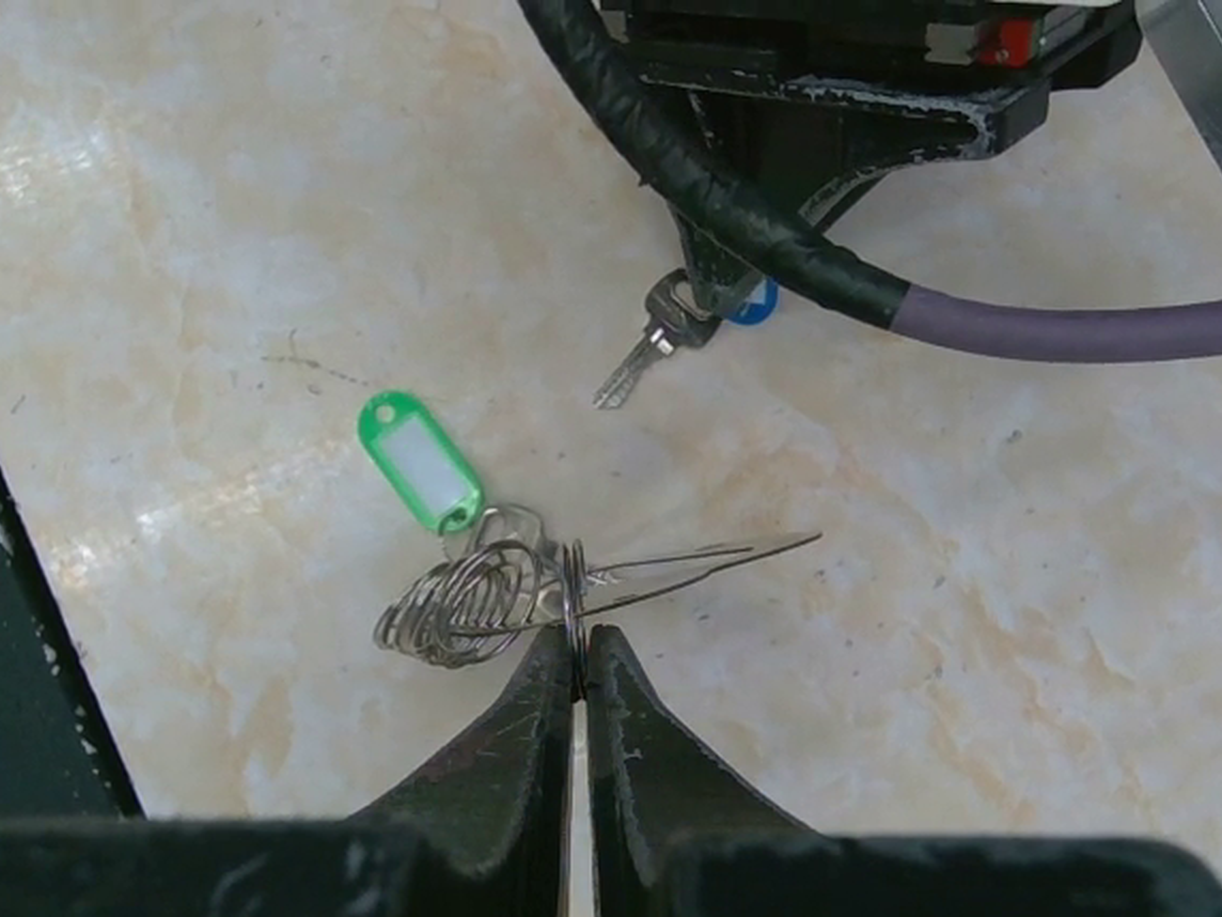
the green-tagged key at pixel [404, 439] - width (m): 0.022
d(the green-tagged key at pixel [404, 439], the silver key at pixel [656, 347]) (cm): 8.5
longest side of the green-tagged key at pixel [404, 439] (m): 0.049
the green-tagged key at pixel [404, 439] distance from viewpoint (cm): 28.5
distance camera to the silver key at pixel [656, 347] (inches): 11.7
